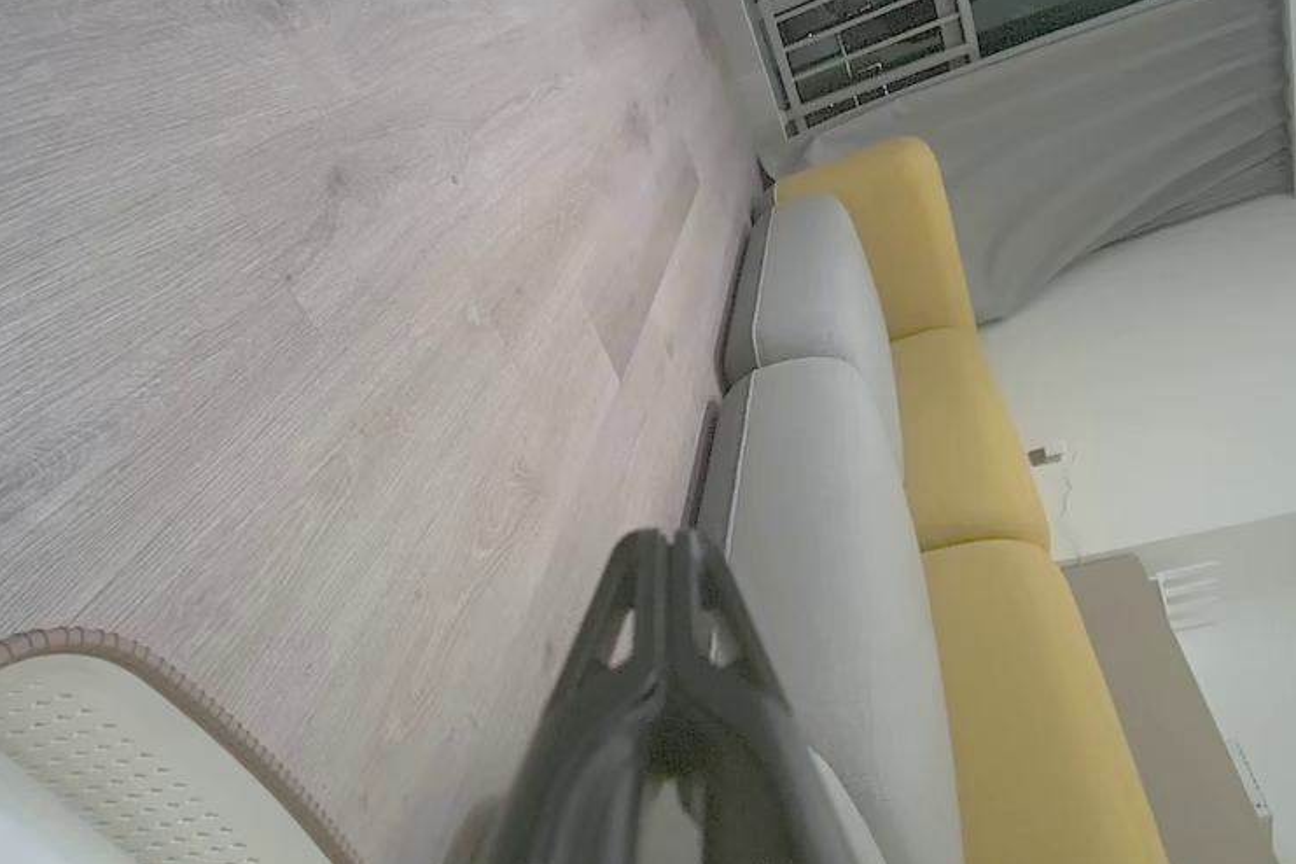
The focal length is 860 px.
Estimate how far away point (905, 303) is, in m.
3.04
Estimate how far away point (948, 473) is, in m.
2.32
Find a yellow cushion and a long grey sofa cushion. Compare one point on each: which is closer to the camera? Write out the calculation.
Yellow cushion: pixel (884, 179), depth ≈ 290.3 cm
Long grey sofa cushion: pixel (807, 516), depth ≈ 141.5 cm
Depths: 141.5 < 290.3
Closer to the camera: long grey sofa cushion
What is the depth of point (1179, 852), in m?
1.61
